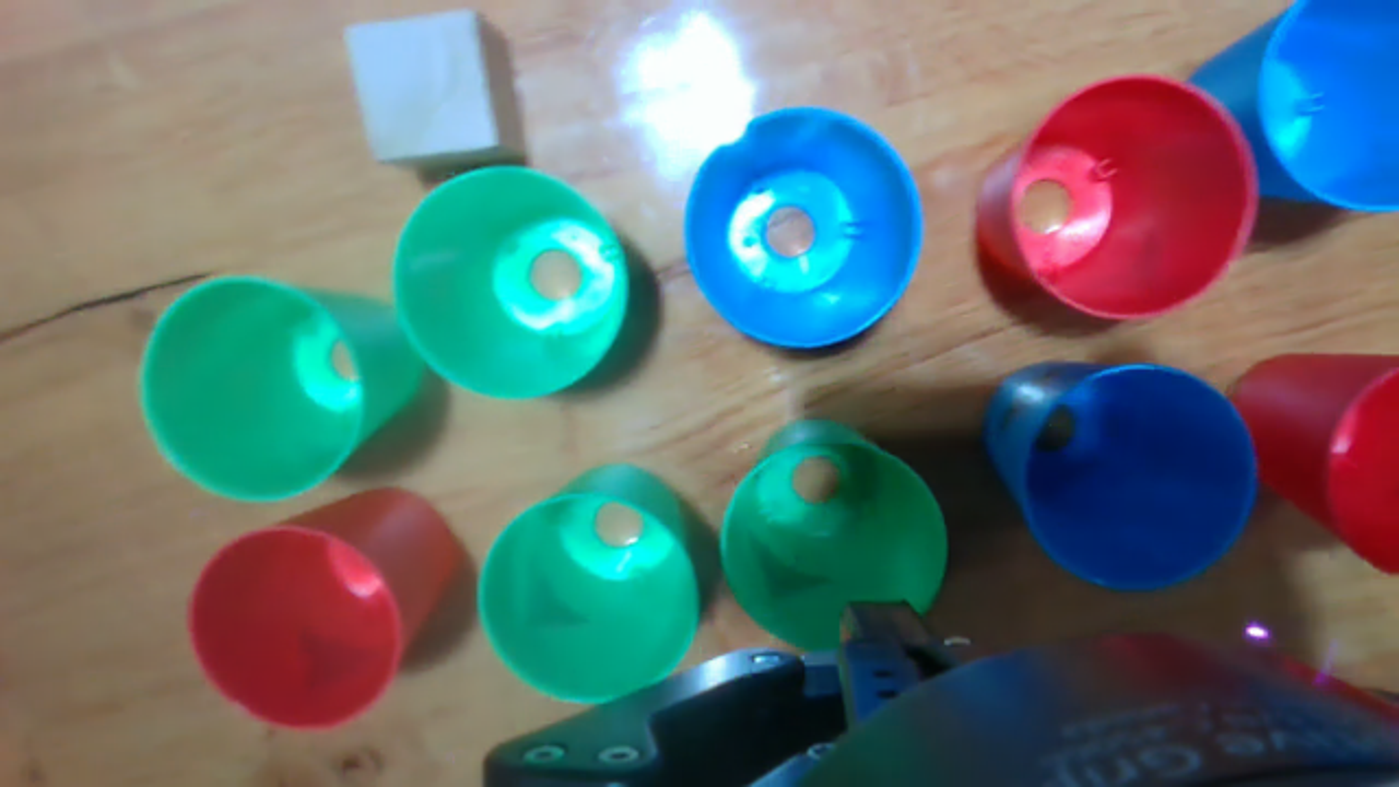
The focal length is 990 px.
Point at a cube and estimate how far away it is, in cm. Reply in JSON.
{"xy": [429, 62], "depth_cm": 35.5}
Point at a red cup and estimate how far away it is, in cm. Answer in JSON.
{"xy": [318, 593], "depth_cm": 41.9}
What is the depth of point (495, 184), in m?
0.339
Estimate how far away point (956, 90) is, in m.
0.400
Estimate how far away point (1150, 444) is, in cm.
38.7
